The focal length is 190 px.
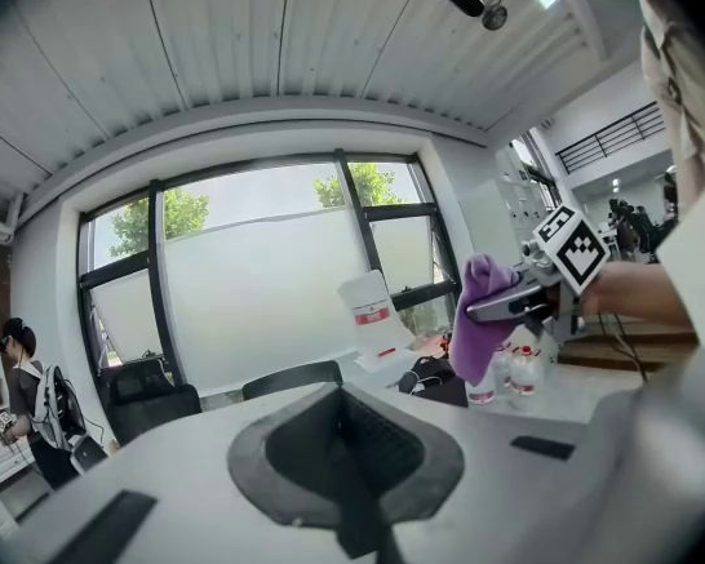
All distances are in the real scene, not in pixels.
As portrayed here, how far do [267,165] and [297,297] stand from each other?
1.219 metres

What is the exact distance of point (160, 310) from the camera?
40.71 inches

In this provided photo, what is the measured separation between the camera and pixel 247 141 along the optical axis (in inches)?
47.54

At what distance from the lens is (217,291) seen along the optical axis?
129.3 centimetres

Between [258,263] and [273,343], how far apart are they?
25.24 inches

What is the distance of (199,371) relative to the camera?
1175 mm

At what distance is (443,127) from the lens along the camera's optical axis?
1.744m

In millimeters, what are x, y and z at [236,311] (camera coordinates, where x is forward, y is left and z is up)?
(1326, 880, -231)

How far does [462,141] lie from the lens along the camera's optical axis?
6.549 feet

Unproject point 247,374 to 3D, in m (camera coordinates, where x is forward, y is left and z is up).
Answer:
(1.295, 0.804, -0.731)

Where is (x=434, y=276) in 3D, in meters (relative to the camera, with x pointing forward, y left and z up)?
(1.971, -0.855, 0.053)

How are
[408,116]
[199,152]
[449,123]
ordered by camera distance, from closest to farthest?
[199,152] < [408,116] < [449,123]

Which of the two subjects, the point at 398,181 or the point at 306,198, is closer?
the point at 306,198

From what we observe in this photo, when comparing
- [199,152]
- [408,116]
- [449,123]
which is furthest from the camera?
[449,123]

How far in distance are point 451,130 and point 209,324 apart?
10.260 ft

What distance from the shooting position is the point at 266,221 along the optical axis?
146.9cm

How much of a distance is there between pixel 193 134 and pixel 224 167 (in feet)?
1.296

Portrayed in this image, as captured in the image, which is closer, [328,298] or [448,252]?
[328,298]

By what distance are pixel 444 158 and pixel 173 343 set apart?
9.884ft

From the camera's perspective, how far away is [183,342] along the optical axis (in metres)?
1.160

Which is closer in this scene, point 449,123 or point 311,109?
point 311,109

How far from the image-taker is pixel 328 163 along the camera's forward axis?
5.606 ft

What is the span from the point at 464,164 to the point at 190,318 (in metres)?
3.103
